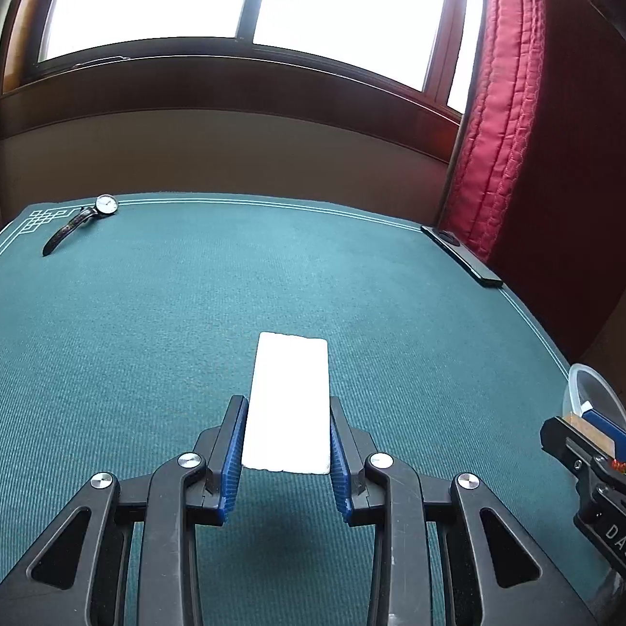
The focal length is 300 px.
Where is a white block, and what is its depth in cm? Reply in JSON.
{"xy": [288, 413], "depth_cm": 10.1}
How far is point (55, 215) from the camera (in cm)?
29.7
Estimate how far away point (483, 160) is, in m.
0.41
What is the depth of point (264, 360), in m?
0.12
